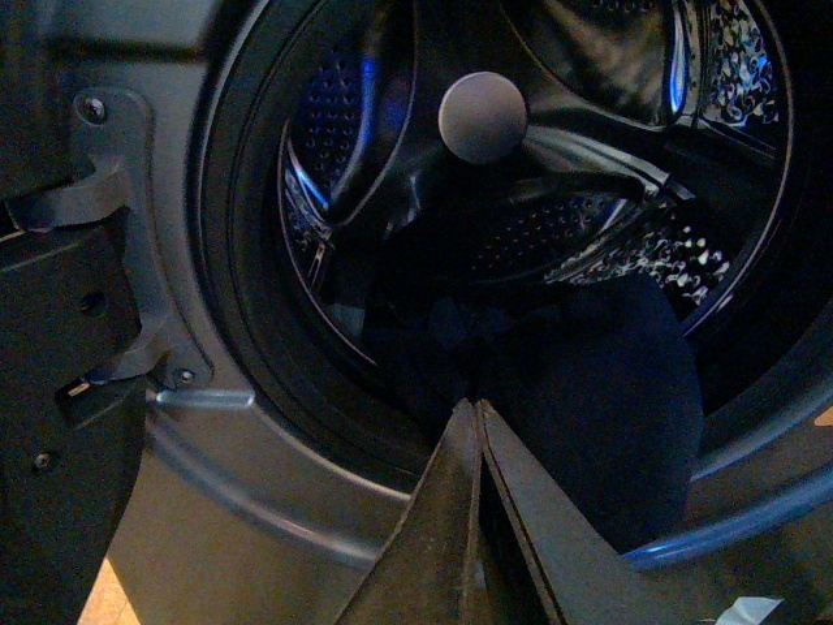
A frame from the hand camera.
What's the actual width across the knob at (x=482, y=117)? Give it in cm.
10.7 centimeters
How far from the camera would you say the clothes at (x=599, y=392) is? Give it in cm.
32.4 centimeters
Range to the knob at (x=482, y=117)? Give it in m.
0.634 meters
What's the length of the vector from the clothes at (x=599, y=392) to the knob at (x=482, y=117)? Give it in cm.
42.7 centimeters
